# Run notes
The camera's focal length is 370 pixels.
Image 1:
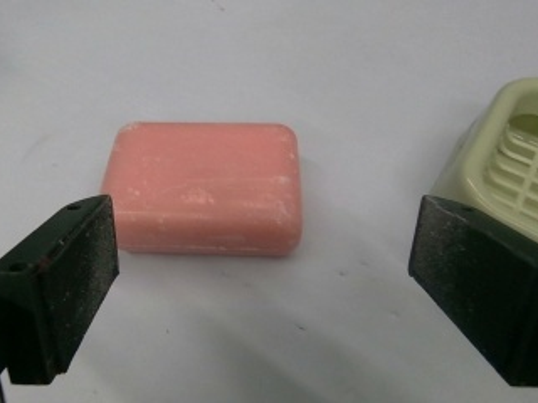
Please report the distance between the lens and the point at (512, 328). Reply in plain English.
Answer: About 0.072 metres.
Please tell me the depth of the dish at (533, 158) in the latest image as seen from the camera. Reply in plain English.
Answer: Its depth is about 0.164 metres.
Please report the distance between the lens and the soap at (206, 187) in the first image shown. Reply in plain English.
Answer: That's 0.134 metres.
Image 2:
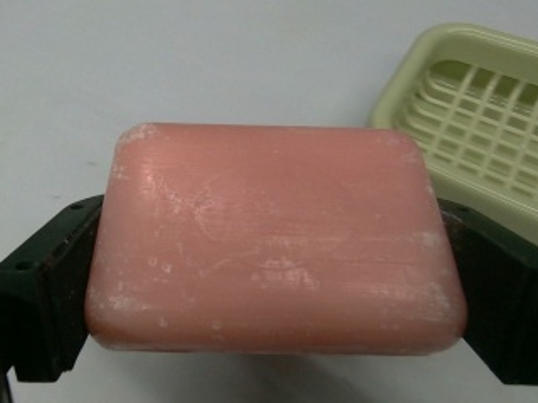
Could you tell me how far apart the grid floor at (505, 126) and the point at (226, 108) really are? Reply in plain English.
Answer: About 0.122 metres.
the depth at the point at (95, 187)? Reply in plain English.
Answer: That's 0.162 metres.
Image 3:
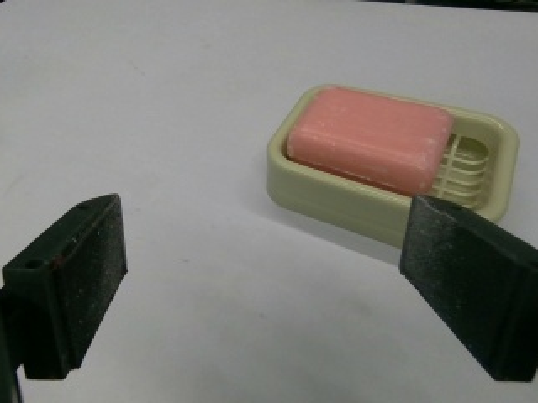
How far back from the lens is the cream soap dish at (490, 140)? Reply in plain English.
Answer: Roughly 0.215 metres from the viewpoint.
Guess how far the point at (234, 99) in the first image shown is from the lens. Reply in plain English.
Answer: I'd estimate 0.200 metres.
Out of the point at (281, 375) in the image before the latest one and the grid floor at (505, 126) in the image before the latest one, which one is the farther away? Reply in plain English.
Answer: The grid floor at (505, 126) in the image before the latest one, I'd say.
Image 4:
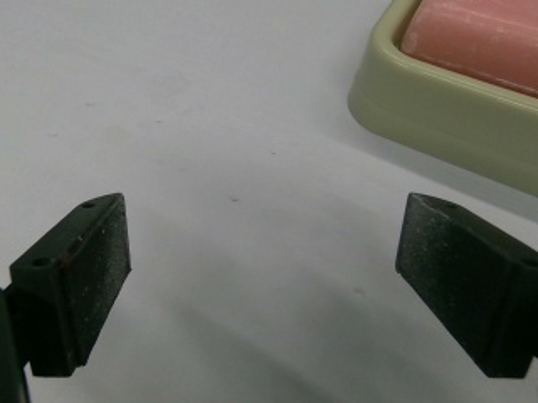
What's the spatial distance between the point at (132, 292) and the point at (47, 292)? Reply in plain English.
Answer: My estimate is 0.063 metres.
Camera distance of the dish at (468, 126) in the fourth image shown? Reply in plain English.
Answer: The depth is 0.136 metres.
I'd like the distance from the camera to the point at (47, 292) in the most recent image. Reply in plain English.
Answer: Looks like 0.059 metres.
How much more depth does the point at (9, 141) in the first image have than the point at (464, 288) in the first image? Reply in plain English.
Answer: I'd say 0.095 metres.
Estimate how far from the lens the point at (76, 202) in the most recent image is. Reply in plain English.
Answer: The point at (76, 202) in the most recent image sits about 0.137 metres away.
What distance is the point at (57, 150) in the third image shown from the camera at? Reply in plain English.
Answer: Its depth is about 0.274 metres.
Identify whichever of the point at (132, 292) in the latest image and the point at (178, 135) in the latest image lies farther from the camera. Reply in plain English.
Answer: I think the point at (178, 135) in the latest image.
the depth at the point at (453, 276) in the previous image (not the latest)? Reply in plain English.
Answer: The camera is 0.084 metres from the point at (453, 276) in the previous image (not the latest).
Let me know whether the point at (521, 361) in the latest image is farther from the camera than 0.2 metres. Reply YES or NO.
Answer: NO
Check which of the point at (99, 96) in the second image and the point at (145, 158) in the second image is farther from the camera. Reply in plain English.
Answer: The point at (99, 96) in the second image is the more distant one.
